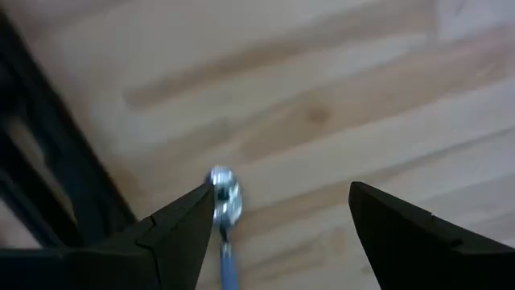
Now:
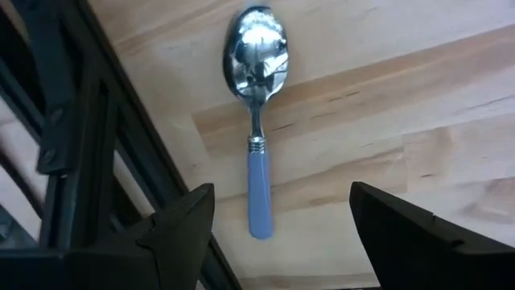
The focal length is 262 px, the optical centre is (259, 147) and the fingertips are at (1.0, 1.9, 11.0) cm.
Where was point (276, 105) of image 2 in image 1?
[236, 225]
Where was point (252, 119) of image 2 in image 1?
[222, 234]
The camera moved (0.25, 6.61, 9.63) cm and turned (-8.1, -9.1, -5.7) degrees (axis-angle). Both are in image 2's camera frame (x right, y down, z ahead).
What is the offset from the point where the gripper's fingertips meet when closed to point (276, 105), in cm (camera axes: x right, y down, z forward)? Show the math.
In image 1: (236, 225)
Lens distortion: small
Without the rotation = (236, 225) rotated by (8.1, 9.1, 5.7) degrees = (272, 185)
Shift in y = 185 - 105 = 80 px
Pixels from centre = 185 - 147 = 38 px
Depth = (focal length * move down - pixels from centre * move ahead) / shift = (262 * 6.61 - 38 * 9.63) / 80 = (1731.82 - 365.94) / 80 = 1365.88 / 80 = 17.1 cm
Right of the camera = (x - centre x) * depth / focal length = (276 - 259) * 17.1 / 262 = 1.1 cm
Down from the camera = (y - centre y) * depth / focal length = (105 - 147) * 17.1 / 262 = -2.7 cm
From the fingertips = (right, down, depth) - fingertips = (1.1, -2.7, 17.1) - (1.0, 1.9, 11.0) = (0.1, -4.6, 6.1) cm
Between the fingers? no
